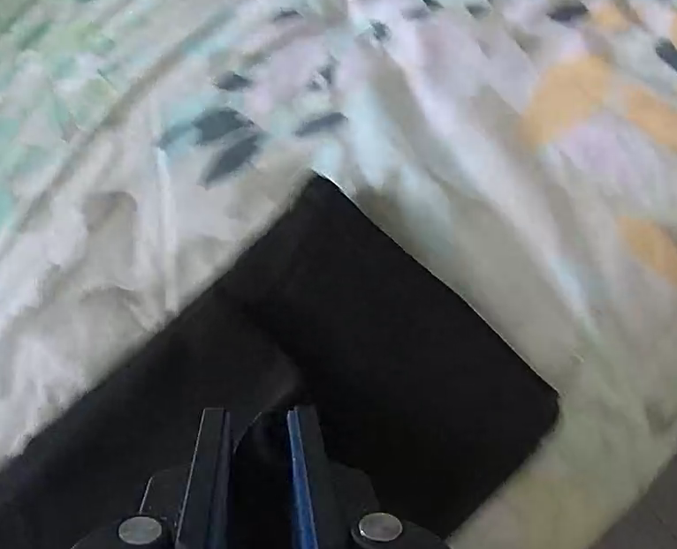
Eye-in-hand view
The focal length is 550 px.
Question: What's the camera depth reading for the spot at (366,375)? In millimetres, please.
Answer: Around 172 mm

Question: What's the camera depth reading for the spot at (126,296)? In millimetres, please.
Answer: Around 231 mm

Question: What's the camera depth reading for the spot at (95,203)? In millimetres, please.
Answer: Around 261 mm

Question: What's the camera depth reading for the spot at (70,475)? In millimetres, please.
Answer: Around 166 mm

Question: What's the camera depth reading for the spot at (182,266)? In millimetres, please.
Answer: Around 227 mm

